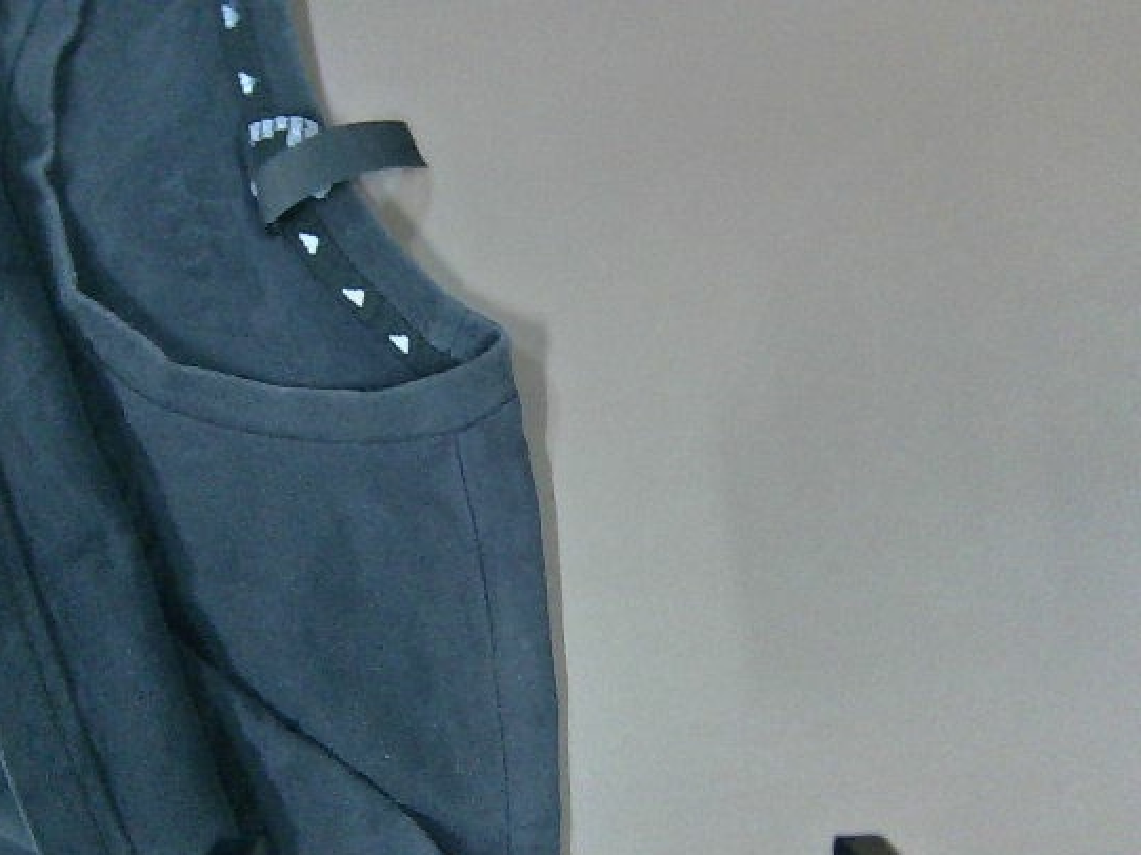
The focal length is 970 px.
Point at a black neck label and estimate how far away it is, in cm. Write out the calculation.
Pixel: (331, 154)
Edges: (256, 192), (411, 132)
Size in pixels = √((411 − 256)² + (192 − 132)²) = 166 px
True size ≈ 5.1 cm
Distance = focal length × true size / size in pixels = 970 × 5.1 / 166 = 29.8 cm
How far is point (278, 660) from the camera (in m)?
0.270
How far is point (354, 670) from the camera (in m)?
0.268
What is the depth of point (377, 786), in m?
0.260
